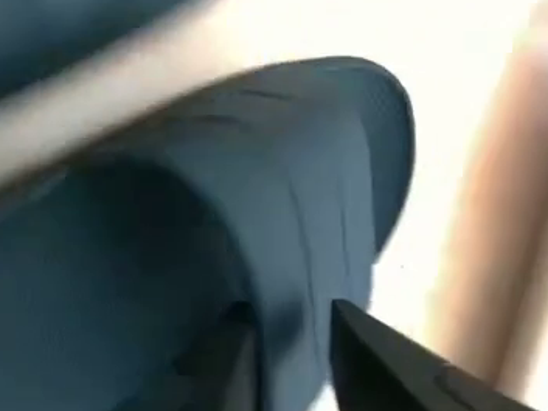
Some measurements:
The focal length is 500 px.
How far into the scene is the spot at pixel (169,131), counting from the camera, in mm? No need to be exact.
119 mm, roughly.
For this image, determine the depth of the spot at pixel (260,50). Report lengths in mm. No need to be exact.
Close to 193 mm.
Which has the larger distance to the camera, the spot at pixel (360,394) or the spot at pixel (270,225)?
The spot at pixel (270,225) is the farther one.
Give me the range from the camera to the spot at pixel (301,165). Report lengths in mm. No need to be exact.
Close to 118 mm.
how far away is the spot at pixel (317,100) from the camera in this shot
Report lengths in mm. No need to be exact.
It's 144 mm away.
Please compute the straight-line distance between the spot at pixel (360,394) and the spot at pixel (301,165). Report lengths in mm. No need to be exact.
It comes to 54 mm.
